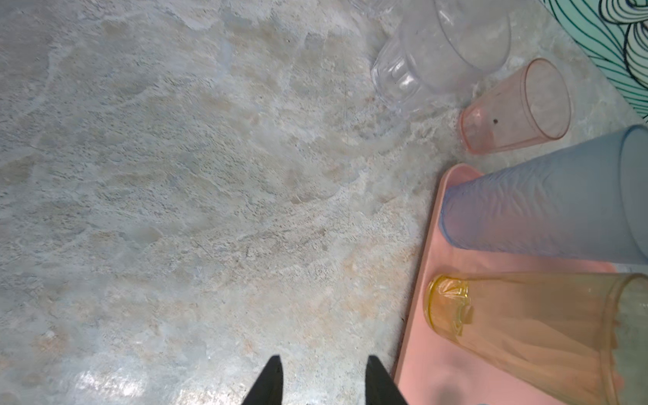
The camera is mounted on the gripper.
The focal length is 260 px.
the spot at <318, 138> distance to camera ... 239mm.
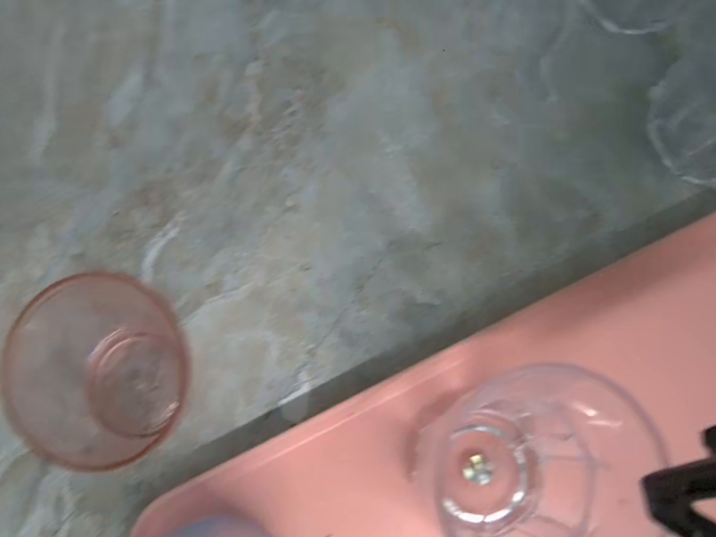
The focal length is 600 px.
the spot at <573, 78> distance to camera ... 361mm.
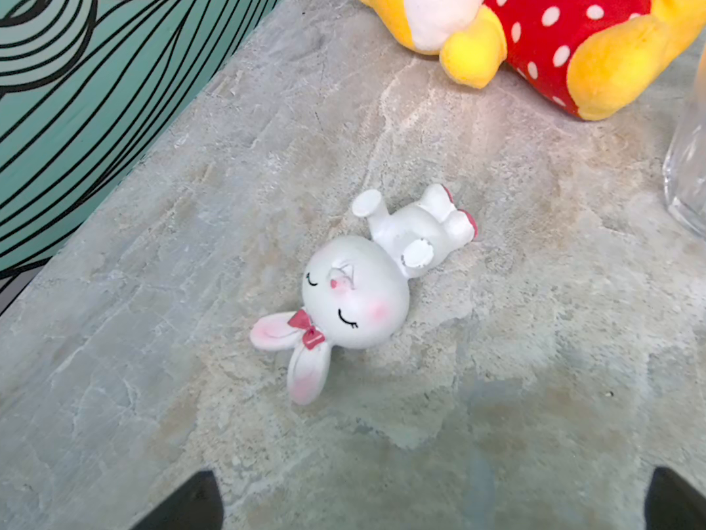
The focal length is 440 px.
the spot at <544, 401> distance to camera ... 156mm.
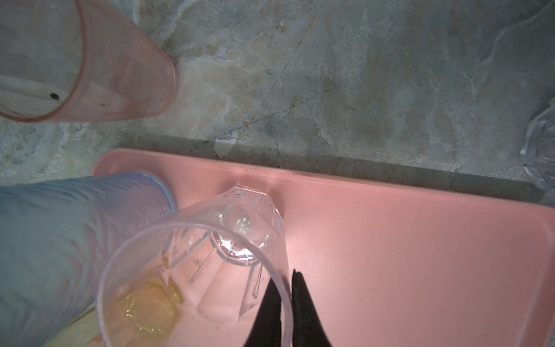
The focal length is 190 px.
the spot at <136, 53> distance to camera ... 112mm.
